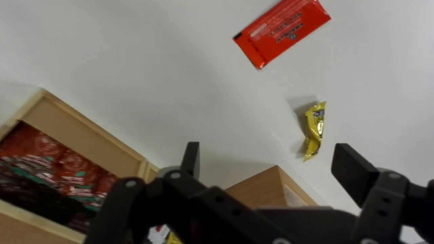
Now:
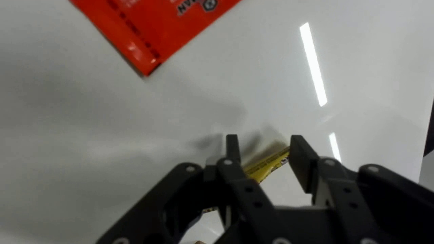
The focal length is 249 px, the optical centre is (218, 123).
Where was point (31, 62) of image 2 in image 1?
[216, 63]
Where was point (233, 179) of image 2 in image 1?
on the gripper
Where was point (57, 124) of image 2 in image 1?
[219, 88]
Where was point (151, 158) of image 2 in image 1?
[256, 109]
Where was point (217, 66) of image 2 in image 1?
[295, 65]
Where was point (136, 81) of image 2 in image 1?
[254, 71]
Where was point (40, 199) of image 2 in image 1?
[206, 121]
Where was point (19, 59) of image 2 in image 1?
[212, 62]
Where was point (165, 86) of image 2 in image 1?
[267, 74]
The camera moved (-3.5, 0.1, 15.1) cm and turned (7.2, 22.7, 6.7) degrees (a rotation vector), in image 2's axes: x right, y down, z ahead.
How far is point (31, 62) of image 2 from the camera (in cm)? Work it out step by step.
Same point in image 1: (216, 63)
Lens distortion: small
With the camera's turn undone = (216, 63) rotated by (-7.2, -22.7, -6.7) degrees = (107, 98)
Disparity in x = 107 - 31 = 76 px
Pixels from centre = 107 - 218 = -111 px
Depth = (focal length * move right - pixels from centre * move ahead) / disparity = (249 * (-3.5) - (-111) * 15.1) / 76 = (-871.5 - (-1676.1)) / 76 = 804.6 / 76 = 10.6 cm
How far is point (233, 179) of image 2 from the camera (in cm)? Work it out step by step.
Same point in image 1: it moves with the camera, so can't triangulate
Estimated depth: about 10.7 cm
